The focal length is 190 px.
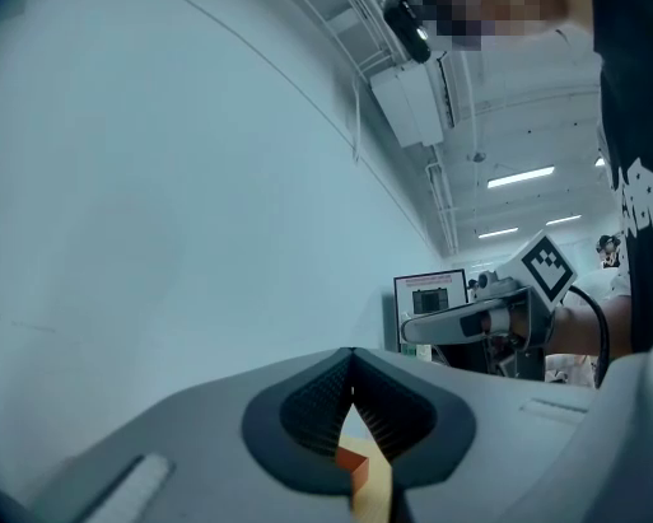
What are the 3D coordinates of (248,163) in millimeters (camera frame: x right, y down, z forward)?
(-262, -319, 576)

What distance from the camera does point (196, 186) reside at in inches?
17.26

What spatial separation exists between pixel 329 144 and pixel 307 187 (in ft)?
1.403

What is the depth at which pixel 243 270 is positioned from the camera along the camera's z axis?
1.714 feet

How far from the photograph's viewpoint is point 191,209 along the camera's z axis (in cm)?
42.5

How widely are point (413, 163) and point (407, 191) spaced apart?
2.653 feet

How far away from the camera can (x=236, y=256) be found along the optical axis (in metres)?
0.510

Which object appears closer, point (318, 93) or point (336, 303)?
point (336, 303)

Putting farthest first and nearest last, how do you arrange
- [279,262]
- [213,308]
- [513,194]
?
[513,194] > [279,262] > [213,308]

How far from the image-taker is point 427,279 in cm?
102.5

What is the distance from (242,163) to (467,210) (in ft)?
21.748

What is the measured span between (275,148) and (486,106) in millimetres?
3364

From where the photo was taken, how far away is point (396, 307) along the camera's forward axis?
109.7cm

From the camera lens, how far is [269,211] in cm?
62.3

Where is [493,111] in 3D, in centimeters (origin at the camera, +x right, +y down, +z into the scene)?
(254.7, -237.3, 182.8)

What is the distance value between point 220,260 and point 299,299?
296mm

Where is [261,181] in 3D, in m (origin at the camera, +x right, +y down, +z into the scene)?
(-0.224, -0.268, 0.610)

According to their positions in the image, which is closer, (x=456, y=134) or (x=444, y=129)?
(x=444, y=129)

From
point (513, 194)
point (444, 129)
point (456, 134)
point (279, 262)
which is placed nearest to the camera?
point (279, 262)

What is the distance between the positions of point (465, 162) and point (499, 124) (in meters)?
1.086

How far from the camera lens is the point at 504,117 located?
184.2cm

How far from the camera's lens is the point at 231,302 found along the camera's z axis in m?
0.476

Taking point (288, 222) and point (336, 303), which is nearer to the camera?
point (288, 222)
